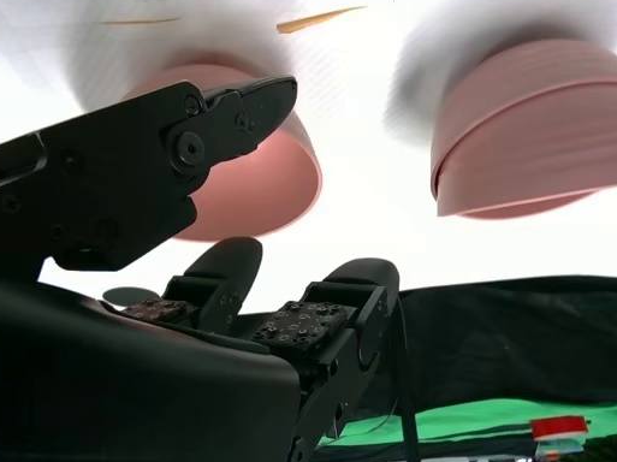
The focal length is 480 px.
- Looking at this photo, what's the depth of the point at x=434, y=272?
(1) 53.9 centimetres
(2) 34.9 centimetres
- (1) 53.9 centimetres
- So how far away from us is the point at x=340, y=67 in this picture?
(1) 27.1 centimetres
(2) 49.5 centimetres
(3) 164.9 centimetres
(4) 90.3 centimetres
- (1) 27.1 centimetres
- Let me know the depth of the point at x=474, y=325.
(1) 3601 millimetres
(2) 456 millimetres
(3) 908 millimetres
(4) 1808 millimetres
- (3) 908 millimetres
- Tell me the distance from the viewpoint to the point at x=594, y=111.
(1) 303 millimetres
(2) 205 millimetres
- (2) 205 millimetres
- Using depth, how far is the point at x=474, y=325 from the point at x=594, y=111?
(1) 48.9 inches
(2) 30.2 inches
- (2) 30.2 inches
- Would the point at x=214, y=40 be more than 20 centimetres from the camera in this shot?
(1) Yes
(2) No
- (1) Yes
